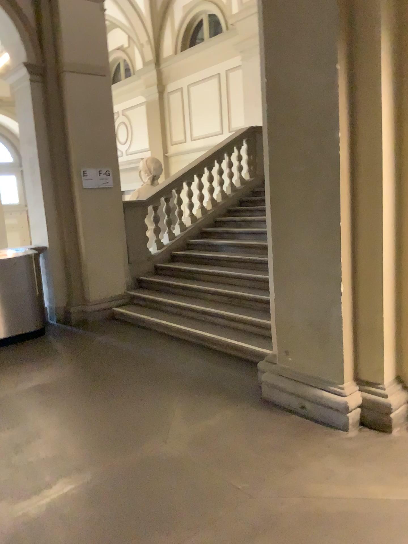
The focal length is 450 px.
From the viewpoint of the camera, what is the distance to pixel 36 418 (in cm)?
324

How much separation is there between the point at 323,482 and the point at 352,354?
835mm

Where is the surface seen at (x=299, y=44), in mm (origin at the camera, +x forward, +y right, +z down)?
(2748, 573, -1364)

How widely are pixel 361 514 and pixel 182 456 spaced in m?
1.00

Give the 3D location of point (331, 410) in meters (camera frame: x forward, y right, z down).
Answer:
(2.86, 0.80, 0.88)

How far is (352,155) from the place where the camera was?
270 cm

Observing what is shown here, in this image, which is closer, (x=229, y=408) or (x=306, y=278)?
(x=306, y=278)

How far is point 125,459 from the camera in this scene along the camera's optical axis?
2625mm

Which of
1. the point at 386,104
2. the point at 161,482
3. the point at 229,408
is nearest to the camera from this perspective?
the point at 161,482

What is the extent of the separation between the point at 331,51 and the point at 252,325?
8.70ft

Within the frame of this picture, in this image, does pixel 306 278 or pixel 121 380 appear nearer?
pixel 306 278

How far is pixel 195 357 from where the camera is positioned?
4.28 meters

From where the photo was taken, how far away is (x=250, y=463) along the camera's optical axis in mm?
2498

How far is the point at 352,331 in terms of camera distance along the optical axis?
283 centimetres

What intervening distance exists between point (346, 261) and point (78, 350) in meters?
3.04

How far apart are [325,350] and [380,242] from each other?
78 centimetres

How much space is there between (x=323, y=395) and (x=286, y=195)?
1.31 metres

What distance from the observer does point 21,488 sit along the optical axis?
243 cm

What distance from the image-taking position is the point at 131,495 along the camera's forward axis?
2291 millimetres

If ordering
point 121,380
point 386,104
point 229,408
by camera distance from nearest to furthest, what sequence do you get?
point 386,104, point 229,408, point 121,380

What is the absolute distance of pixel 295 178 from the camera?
2.91 meters

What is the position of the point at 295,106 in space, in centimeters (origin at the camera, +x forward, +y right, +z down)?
(283, 56, -102)
